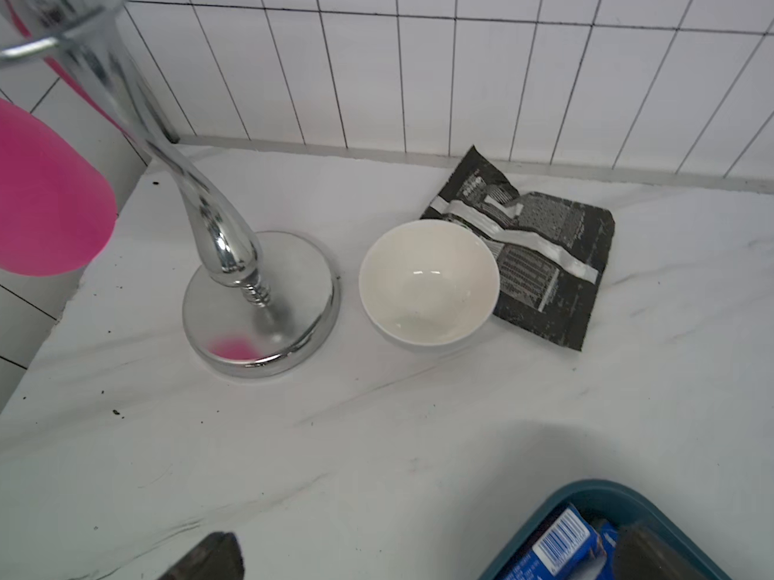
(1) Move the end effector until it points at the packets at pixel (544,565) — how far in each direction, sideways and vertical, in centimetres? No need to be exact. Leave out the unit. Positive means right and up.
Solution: [+8, -14]
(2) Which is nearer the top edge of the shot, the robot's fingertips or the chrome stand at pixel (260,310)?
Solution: the chrome stand at pixel (260,310)
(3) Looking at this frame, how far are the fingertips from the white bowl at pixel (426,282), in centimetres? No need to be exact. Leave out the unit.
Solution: 30
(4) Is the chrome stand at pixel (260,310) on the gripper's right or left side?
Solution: left
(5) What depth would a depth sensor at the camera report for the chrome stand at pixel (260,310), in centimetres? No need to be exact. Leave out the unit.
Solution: 37
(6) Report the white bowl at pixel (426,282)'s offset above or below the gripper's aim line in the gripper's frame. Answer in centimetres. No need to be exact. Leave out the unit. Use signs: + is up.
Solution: -5
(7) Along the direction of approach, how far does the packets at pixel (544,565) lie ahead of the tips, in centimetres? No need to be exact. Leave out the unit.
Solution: 9
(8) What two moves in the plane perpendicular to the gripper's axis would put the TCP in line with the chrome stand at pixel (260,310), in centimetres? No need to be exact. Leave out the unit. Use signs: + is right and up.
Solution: [-14, -7]
